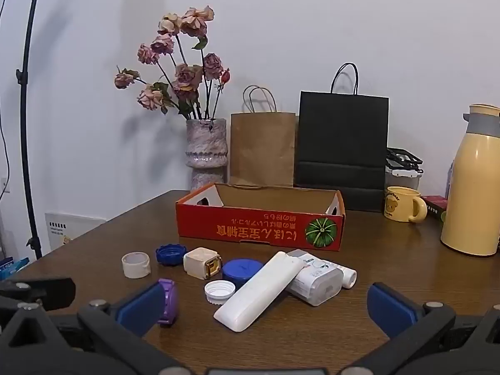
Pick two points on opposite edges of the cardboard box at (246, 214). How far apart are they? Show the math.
Physical size: about 33.0 cm
Edge pixels: (176, 209), (344, 221)
Size in pixels = sqrt((344 - 176)^2 + (221 - 209)^2) = 168 px
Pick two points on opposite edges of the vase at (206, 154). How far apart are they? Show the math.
Physical size: about 12.7 cm
Edge pixels: (186, 155), (227, 154)
Size in pixels = sqrt((227 - 186)^2 + (155 - 154)^2) = 41 px
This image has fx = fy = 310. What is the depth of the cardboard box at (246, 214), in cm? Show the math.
Depth = focal length * physical size / size in pixels = 310 * 33.0 / 168 = 60.9 cm
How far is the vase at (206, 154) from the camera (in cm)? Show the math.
Depth = focal length * physical size / size in pixels = 310 * 12.7 / 41 = 96.0 cm
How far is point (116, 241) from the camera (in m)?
0.584
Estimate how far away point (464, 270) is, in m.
0.494
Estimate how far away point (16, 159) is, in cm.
121.0
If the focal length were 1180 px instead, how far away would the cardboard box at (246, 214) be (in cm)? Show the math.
Depth = focal length * physical size / size in pixels = 1180 * 33.0 / 168 = 231.8 cm
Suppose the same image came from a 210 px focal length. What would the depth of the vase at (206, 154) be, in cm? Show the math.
Depth = focal length * physical size / size in pixels = 210 * 12.7 / 41 = 65.0 cm
